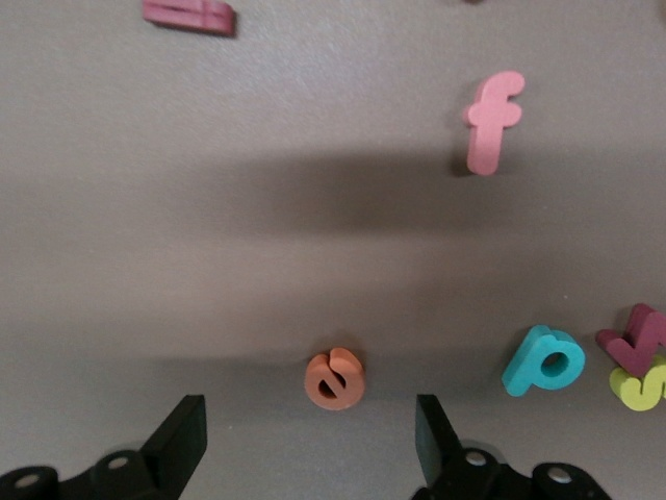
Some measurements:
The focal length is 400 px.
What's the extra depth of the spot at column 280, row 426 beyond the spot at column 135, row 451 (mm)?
72 millimeters
